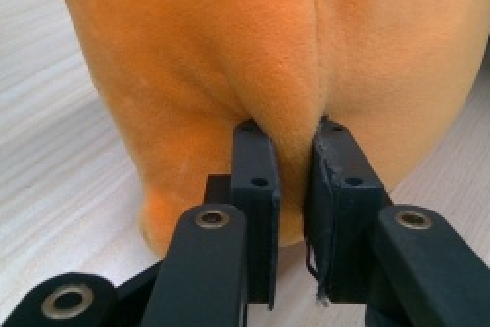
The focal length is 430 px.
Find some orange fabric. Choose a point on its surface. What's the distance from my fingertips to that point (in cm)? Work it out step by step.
Where the fingertips would meet: at (287, 161), depth ≈ 11.4 cm
Orange fabric: at (267, 16), depth ≈ 9.6 cm
Ahead = object depth - fingertip depth = 9.6 - 11.4 = -1.8 cm
Right of the fingertips ≈ -0.6 cm
Down from the fingertips ≈ -3.4 cm
Distance = √(ahead² + right² + down²) = √((-1.8)² + (-0.6)² + (-3.4)²) = 3.9 cm
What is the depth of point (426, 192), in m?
0.158
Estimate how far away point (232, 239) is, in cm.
6.5
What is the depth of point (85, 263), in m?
0.139
